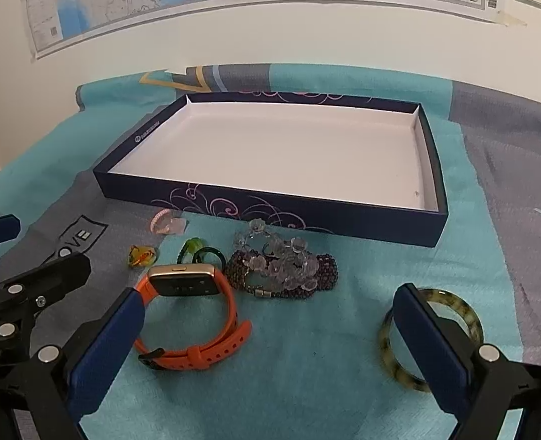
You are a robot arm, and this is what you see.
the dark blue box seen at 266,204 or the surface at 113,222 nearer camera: dark blue box seen at 266,204
